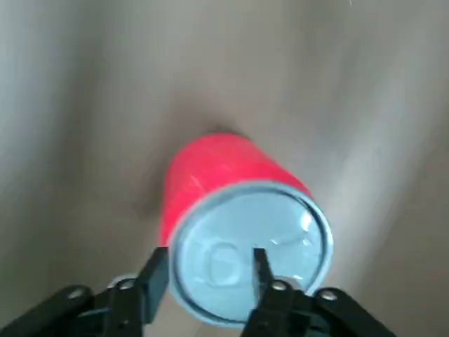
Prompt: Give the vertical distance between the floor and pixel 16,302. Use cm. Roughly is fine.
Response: About 0 centimetres.

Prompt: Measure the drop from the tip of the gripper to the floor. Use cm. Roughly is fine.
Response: About 30 centimetres.

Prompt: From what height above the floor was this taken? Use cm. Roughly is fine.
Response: About 44 centimetres.

